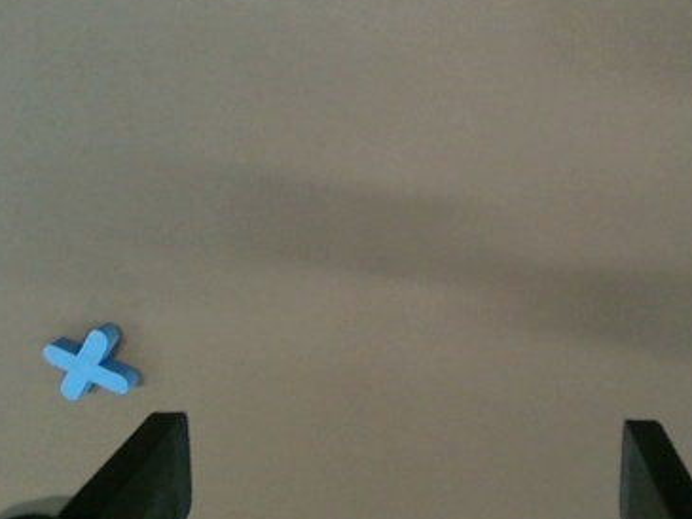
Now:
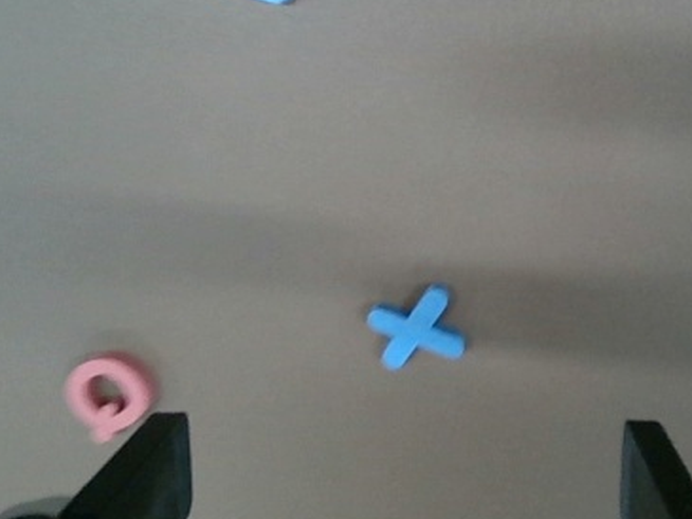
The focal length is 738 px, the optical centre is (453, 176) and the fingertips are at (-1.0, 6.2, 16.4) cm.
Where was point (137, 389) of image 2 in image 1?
out of view
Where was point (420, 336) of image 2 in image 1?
[90, 372]
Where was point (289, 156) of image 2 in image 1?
out of view
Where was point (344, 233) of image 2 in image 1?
[18, 274]
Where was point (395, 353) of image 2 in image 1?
[70, 386]
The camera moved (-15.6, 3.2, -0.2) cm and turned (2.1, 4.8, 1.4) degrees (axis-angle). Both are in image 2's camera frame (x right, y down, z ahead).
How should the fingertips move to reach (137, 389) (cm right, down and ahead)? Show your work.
In image 1: out of view, so can't triangulate
Depth ≈ 29.4 cm
Right of the camera ≈ -12.7 cm
Down from the camera ≈ 8.6 cm
From the fingertips = (right, down, depth) − fingertips = (-12.7, 8.6, 29.4) − (-1.0, 6.2, 16.4) = (-11.7, 2.4, 13.0) cm
Is that point where the fingertips would close? no
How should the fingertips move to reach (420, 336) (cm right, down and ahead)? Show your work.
In image 1: (90, 372)
Lens distortion: small
Without the rotation = (90, 372) rotated by (-2.1, -4.8, -1.4) degrees = (11, 421)
Shift in x = 11 − 420 = -409 px
Pixels from centre = 11 − 453 = -442 px
Depth = (focal length × move right − pixels from centre × move ahead) ÷ shift = (738 × (-15.6) − (-442) × (-0.2)) ÷ (-409) = (-11512.8 − 88.4) ÷ (-409) = -11601.2 ÷ (-409) = 28.4 cm
Right of the camera = (x − centre x) × depth ÷ focal length = (420 − 453) × 28.4 ÷ 738 = -1.3 cm
Down from the camera = (y − centre y) × depth ÷ focal length = (336 − 176) × 28.4 ÷ 738 = 6.2 cm
From the fingertips = (right, down, depth) − fingertips = (-1.3, 6.2, 28.4) − (-1.0, 6.2, 16.4) = (-0.3, 0.0, 12.0) cm
Is that point where the fingertips would close? no
